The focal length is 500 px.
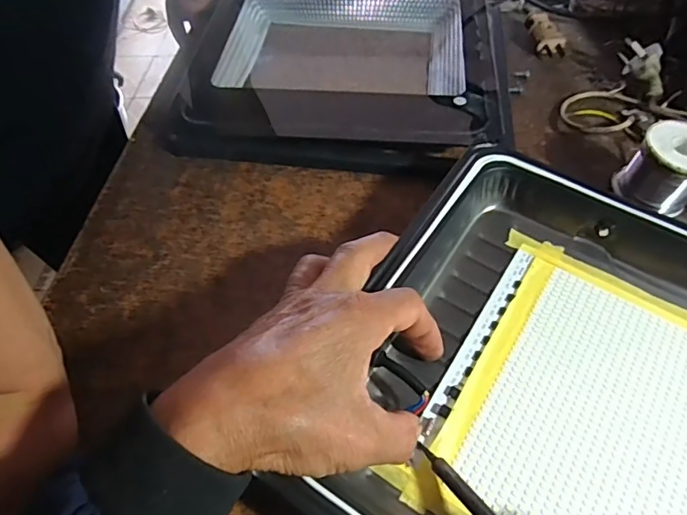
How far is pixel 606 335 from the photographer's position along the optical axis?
308 millimetres

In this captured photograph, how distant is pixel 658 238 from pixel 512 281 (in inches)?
3.78

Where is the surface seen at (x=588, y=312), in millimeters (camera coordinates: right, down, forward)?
(153, 35, 317)

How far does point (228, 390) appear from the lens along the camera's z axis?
0.629 ft

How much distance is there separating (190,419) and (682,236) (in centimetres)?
31.1

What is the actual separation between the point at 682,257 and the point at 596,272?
0.166 feet

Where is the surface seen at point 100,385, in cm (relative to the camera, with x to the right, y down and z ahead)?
(-13.9, 7.3, 28.0)

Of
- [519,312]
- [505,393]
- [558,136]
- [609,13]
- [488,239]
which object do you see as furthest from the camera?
[609,13]

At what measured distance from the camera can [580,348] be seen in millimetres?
301

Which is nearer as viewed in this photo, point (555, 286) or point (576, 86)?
point (555, 286)

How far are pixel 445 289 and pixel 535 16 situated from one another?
35.7 centimetres

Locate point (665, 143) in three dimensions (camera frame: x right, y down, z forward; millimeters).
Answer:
(221, -78, 352)

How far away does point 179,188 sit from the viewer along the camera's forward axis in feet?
1.275

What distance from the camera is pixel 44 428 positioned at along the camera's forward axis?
0.780 ft

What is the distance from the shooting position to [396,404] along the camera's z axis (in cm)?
28.1

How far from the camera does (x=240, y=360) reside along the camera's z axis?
0.205 metres

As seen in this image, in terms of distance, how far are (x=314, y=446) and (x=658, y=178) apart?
311mm

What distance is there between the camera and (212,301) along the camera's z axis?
1.068 feet

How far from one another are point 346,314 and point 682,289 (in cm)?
23.9

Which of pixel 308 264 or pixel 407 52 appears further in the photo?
pixel 407 52

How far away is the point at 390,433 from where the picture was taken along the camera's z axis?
0.227m

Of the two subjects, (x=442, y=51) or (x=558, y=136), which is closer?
(x=558, y=136)

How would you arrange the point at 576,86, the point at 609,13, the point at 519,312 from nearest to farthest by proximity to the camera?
the point at 519,312 < the point at 576,86 < the point at 609,13
